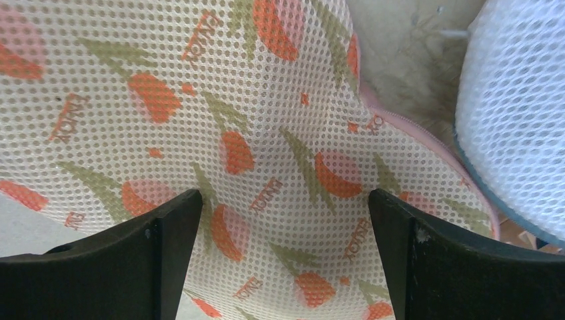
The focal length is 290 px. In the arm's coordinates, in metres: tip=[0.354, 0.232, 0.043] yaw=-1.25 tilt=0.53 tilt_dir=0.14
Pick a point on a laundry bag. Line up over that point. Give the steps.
Laundry bag: at (169, 97)
Going straight down, the gripper lands at: (284, 194)
Offset right in the picture ≈ -0.050 m
Offset up in the picture ≈ 0.051 m
Picture right, in the arm's axes = (cos(yaw), sin(yaw)) = (cos(-1.25), sin(-1.25)) = (0.315, -0.949)
Picture up, in the arm's axes = (-sin(yaw), cos(yaw)) = (0.949, 0.315)
Move = offset right * picture right + offset up * picture up = -0.050 * (0.315, -0.949) + 0.051 * (0.949, 0.315) = (0.033, 0.064) m
Goal = tip + move = (0.354, 0.232) + (0.033, 0.064) = (0.387, 0.296) m
Distance to move = sqrt(0.033^2 + 0.064^2) = 0.072 m
Lined up before the move (within 0.02 m)? 0.072 >= 0.02, so no
